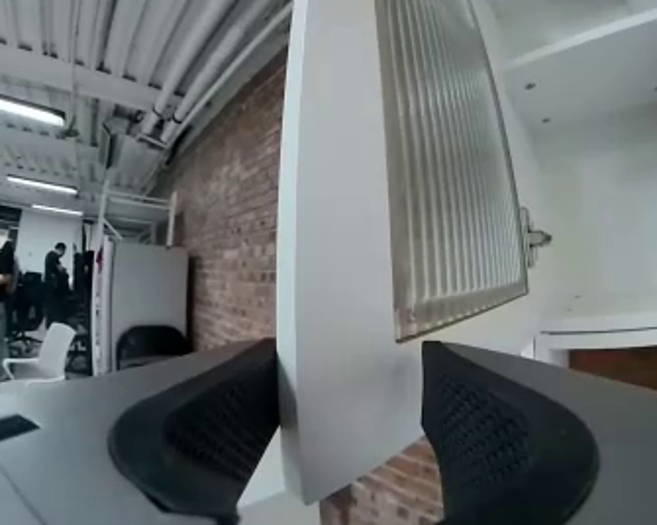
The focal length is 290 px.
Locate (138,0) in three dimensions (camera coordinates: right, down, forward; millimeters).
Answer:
(-1252, -1517, 1224)

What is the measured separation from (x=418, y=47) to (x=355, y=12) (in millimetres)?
75

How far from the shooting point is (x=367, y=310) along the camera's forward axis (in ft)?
0.352

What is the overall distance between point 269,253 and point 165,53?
1861mm

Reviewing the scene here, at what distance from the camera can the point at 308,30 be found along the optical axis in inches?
3.85

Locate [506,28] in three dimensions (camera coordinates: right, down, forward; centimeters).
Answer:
(37.6, -48.1, 42.7)

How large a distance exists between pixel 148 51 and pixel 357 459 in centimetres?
267.4

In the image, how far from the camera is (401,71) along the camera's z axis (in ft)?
0.459

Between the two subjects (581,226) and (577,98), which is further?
(581,226)

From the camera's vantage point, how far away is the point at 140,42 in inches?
63.21

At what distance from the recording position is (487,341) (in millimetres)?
172

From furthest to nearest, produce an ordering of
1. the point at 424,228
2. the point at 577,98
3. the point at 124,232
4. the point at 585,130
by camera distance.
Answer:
the point at 124,232
the point at 585,130
the point at 577,98
the point at 424,228

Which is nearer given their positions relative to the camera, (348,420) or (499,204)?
(348,420)

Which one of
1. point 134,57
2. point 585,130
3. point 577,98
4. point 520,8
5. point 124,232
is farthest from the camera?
point 124,232

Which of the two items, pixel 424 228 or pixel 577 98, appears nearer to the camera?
pixel 424 228

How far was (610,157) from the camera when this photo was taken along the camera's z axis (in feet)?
1.089

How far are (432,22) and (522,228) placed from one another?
0.690ft

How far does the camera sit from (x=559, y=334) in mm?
259

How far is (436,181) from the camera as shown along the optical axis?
156mm

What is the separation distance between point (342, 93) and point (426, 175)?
70 millimetres

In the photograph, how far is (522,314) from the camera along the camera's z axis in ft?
0.793

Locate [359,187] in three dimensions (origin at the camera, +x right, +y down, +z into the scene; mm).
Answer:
(11, -27, 105)

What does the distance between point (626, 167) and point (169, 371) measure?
58.7cm
